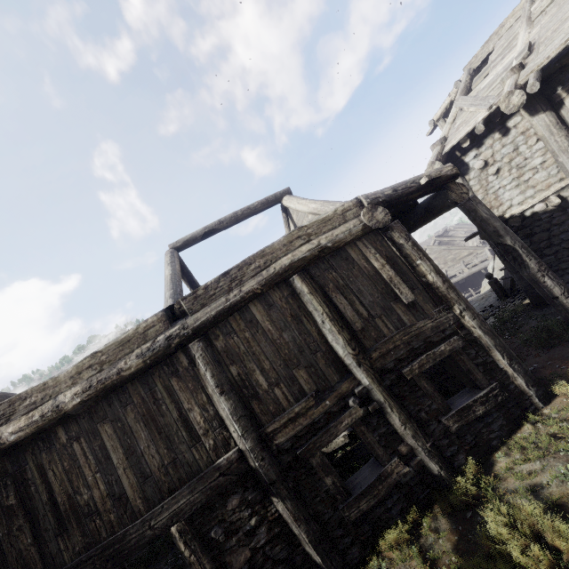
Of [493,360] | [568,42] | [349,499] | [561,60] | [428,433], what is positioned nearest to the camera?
[349,499]

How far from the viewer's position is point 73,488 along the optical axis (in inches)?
189

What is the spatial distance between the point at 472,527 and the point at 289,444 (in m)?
2.97

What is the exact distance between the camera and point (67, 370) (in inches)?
205

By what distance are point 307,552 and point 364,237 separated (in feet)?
19.0

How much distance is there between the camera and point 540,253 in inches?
343

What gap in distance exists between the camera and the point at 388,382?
5.43 m

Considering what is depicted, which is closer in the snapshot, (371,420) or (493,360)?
(371,420)

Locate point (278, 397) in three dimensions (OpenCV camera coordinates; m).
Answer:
(-0.11, 2.11, 5.29)

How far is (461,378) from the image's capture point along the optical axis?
19.4ft

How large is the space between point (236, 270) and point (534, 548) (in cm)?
590

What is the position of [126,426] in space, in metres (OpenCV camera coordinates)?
(-2.81, 2.53, 5.07)

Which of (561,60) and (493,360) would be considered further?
(561,60)

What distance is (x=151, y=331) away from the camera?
5.43 meters

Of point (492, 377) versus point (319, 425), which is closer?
point (319, 425)

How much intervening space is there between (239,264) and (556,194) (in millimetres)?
8896

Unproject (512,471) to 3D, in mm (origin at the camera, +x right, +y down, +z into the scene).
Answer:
(3786, 3107, 4723)

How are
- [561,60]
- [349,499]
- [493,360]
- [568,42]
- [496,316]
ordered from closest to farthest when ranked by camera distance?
[349,499] < [493,360] < [568,42] < [561,60] < [496,316]

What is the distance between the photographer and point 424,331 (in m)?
5.70

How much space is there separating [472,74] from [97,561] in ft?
60.1

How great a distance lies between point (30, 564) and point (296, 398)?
4.89 metres

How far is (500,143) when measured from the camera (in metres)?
8.45

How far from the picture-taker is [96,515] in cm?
473
